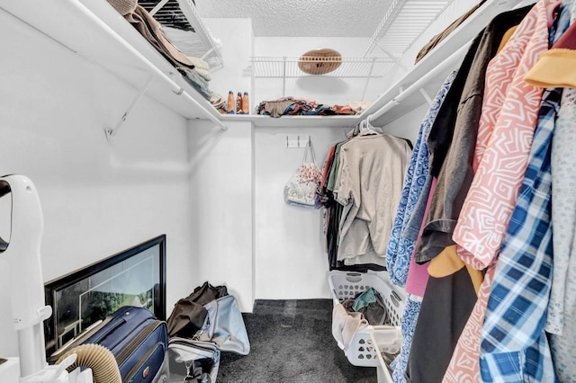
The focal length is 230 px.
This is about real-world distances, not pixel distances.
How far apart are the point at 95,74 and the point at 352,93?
1.94m

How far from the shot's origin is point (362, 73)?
6.98 feet

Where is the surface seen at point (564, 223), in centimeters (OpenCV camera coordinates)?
(44, 5, 36)

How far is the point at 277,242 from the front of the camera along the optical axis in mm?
2191

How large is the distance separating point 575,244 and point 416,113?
4.28 feet

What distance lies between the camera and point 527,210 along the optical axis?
15.2 inches

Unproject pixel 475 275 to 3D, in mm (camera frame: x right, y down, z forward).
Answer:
(382, 172, 466)

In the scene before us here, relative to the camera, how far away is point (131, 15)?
0.83m

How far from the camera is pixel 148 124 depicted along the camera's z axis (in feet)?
4.49

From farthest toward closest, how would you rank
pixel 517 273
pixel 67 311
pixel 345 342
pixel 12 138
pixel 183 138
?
pixel 183 138, pixel 345 342, pixel 67 311, pixel 12 138, pixel 517 273

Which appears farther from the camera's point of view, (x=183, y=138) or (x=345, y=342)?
(x=183, y=138)

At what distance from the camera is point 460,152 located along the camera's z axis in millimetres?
471

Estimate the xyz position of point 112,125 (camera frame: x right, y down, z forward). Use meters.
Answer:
(-0.83, -0.31, 1.07)

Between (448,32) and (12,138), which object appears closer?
(12,138)

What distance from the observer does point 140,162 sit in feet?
4.24

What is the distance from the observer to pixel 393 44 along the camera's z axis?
1.85 m

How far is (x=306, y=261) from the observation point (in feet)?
7.20

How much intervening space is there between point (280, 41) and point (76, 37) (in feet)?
5.56

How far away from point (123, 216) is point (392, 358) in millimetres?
1555

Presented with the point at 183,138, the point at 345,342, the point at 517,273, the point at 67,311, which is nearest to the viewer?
the point at 517,273

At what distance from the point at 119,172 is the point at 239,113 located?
3.30 feet

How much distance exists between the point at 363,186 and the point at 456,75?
97 cm

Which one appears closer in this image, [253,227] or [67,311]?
[67,311]
